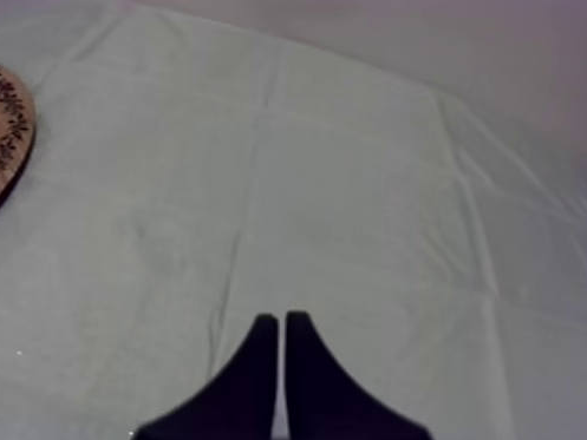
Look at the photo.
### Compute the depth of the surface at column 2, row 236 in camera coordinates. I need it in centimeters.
29 centimeters

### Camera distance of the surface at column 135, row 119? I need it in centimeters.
42 centimeters

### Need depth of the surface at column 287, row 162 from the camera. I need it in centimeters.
42 centimeters

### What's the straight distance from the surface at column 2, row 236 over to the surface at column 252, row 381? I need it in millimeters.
302 millimeters

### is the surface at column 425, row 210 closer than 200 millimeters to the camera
no

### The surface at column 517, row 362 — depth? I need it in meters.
0.32 meters

